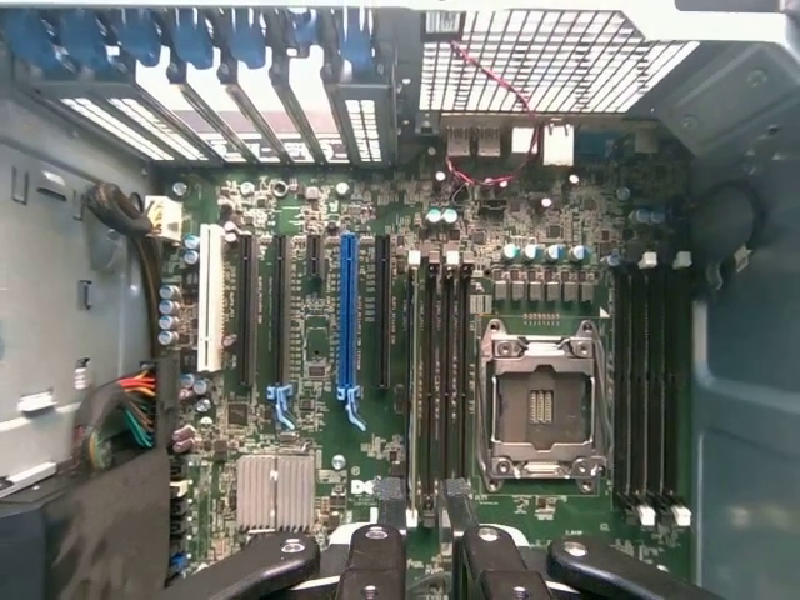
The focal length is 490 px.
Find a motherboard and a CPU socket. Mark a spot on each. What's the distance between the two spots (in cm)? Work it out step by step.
Motherboard: at (418, 325), depth ~ 29.6 cm
CPU socket: at (543, 418), depth ~ 29.5 cm
Gap in the image plane ~ 9.3 cm
Depth gap = 29.6 - 29.5 = 0.1 cm
Straight-line distance = sqrt(gap in the image plane**2 + depth gap**2) = sqrt(9.3**2 + 0.1**2) = 9.3 cm
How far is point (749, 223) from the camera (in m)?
0.248
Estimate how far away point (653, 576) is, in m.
0.090
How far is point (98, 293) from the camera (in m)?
0.252
